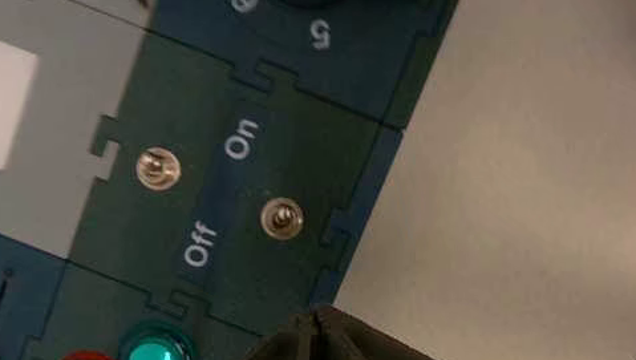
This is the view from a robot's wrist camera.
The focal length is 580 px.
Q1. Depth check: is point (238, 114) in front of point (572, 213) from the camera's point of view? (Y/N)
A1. Y

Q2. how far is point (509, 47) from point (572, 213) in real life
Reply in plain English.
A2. My estimate is 9.9 centimetres.

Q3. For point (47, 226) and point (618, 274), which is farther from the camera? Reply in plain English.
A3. Point (618, 274), it's more distant.

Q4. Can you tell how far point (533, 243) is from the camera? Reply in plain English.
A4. Looks like 33.1 centimetres.

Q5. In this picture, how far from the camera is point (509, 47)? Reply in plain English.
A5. Somewhere near 32.6 centimetres.

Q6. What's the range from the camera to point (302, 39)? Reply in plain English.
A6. Somewhere near 23.2 centimetres.

